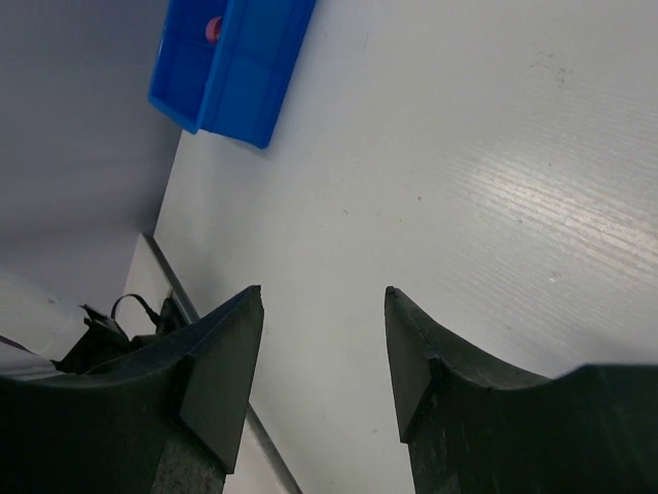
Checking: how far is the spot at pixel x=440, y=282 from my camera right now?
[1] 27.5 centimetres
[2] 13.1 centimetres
1

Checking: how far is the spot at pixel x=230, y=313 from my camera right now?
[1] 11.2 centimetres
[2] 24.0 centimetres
1

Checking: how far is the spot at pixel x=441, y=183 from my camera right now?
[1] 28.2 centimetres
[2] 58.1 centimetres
1

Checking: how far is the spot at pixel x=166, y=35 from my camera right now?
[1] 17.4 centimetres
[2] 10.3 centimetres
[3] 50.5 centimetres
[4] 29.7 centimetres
3

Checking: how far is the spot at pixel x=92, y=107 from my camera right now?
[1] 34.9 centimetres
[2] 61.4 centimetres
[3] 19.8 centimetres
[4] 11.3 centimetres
2

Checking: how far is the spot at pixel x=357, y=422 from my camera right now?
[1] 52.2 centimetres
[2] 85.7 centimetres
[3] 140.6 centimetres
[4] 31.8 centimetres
4

